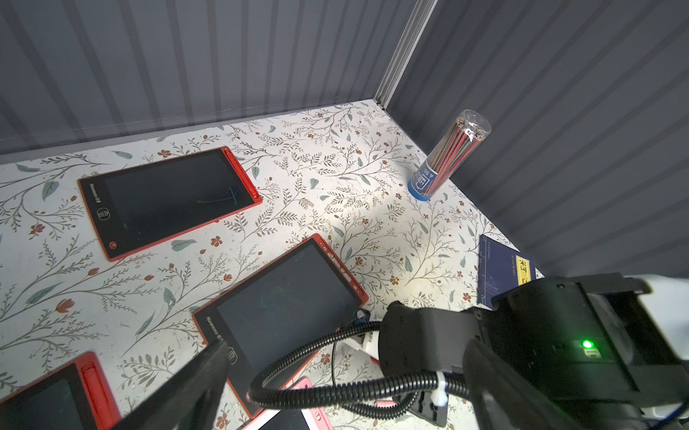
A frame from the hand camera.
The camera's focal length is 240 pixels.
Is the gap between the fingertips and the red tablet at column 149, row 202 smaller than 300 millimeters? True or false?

false

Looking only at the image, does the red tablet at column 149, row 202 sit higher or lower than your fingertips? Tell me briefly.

The red tablet at column 149, row 202 is higher in the image.

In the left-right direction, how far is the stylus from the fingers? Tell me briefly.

Something like 266 millimeters to the left.

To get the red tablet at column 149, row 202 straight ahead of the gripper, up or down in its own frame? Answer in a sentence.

Move down.

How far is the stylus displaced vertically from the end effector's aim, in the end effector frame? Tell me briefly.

181 millimeters down in the wrist view.

